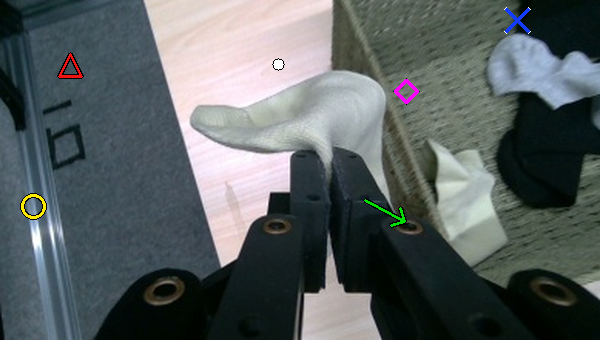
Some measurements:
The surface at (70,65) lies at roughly 112cm from the camera.
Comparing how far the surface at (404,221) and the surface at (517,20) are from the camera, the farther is the surface at (517,20).
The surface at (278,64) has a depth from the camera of 37cm.
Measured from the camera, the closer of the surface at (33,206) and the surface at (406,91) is the surface at (406,91).
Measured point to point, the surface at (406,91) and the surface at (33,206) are 117cm apart.
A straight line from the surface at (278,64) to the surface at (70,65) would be 108cm long.
